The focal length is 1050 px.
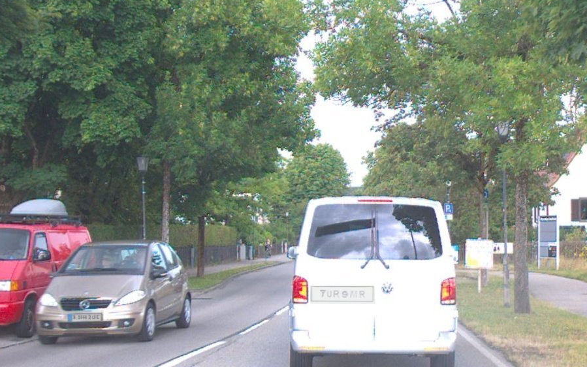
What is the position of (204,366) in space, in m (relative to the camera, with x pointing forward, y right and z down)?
(13.04, -1.09, 2.14)

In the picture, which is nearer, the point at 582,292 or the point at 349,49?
the point at 349,49

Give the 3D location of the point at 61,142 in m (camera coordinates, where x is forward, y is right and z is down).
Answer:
(35.56, -7.57, -1.26)

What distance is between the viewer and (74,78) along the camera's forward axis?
3118 centimetres

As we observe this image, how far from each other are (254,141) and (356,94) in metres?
14.2

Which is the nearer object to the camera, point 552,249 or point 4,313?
point 4,313

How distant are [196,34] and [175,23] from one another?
83 cm

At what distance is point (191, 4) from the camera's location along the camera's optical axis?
111ft

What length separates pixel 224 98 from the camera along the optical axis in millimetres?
32947

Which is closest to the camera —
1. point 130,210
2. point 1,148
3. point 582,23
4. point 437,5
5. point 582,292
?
point 582,23

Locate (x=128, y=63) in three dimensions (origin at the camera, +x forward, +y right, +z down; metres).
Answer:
(33.03, -5.02, -3.50)

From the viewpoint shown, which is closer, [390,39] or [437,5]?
[390,39]

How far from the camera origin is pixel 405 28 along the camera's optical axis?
18.6 m

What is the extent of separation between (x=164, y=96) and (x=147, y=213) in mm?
13661

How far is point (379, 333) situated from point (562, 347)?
4915mm

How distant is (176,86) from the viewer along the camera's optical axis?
3507 cm

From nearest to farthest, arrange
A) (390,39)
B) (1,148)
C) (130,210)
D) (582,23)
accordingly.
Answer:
(582,23) < (390,39) < (1,148) < (130,210)

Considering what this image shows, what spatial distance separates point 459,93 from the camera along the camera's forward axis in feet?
62.3

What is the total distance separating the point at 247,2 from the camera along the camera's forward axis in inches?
1303

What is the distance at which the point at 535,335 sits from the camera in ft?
54.8

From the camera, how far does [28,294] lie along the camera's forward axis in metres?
18.3

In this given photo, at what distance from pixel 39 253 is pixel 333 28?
6633mm

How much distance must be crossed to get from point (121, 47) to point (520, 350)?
21786 millimetres
